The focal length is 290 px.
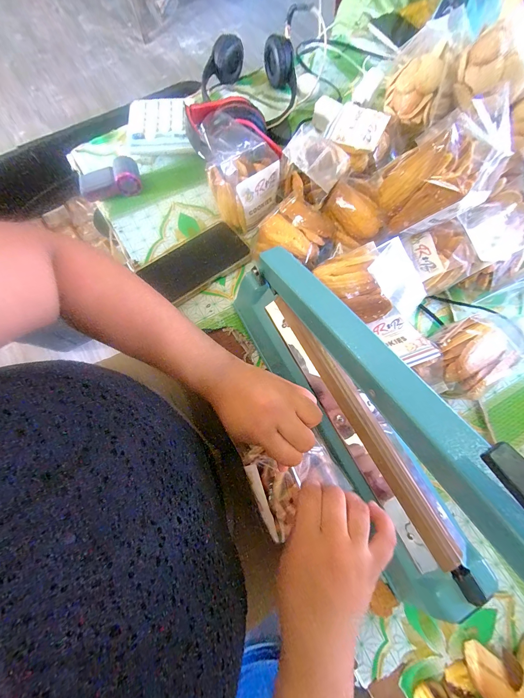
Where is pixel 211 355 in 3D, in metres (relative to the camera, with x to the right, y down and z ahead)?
(-0.047, 0.006, 0.270)

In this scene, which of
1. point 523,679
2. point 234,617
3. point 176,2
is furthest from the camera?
point 176,2

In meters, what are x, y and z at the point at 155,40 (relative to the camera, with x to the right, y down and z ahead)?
(-0.572, -1.655, 1.558)

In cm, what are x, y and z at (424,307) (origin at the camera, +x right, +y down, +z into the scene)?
(24.0, -6.1, 43.1)

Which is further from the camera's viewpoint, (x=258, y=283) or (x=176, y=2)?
(x=176, y=2)

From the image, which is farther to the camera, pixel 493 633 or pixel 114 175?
pixel 114 175

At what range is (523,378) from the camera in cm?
40.4

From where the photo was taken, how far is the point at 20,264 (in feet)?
0.726

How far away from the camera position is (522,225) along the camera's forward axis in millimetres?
373

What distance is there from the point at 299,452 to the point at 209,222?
0.381m

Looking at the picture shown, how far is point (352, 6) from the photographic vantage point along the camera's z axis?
0.727 meters

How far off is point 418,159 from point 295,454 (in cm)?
32.2

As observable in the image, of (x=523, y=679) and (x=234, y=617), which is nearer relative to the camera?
(x=234, y=617)

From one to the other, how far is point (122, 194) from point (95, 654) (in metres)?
0.546

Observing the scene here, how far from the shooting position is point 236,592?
23.9 cm

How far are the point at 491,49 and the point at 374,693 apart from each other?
2.383 feet

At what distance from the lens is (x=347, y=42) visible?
59.5 centimetres

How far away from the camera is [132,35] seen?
5.126 ft

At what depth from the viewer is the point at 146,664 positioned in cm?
19.9

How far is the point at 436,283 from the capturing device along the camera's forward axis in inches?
15.10

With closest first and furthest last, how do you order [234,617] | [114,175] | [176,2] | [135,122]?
[234,617]
[114,175]
[135,122]
[176,2]

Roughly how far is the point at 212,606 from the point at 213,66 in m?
0.764

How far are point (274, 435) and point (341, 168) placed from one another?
0.361 meters
